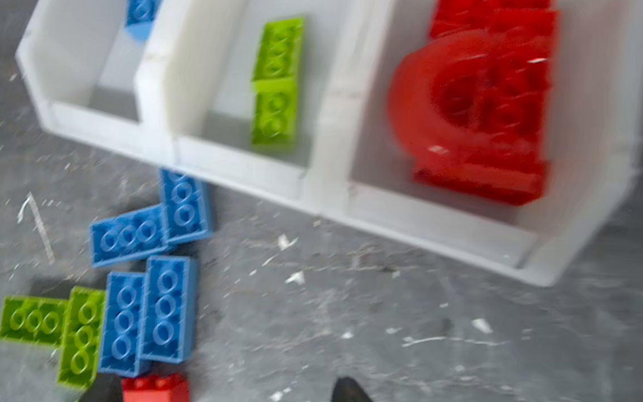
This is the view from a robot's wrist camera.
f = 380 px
If I'm looking through this camera, how far away is the red bin located at (613, 84), in cm? Reply in plain English.
=> The camera is 20.2 cm from the red bin located at (613, 84).
Give the depth of point (339, 172) relative to the camera. Report lengths in cm. Reply in plain English.
=> Roughly 22.1 cm.
is point (410, 247) closer than 40 cm to the camera
Write 1 for yes and 0 for no.
=> 1
Looking at this photo, what's the depth of point (178, 162), in cm? Reply in plain English.
=> 25.1 cm or so.
Is point (411, 110) more than 10 cm from where the picture was taken? Write 1 for yes and 0 for no.
=> 1
How far does point (119, 249) lie from the point of view of this shot, in cm? Reply in plain English.
=> About 26.6 cm.
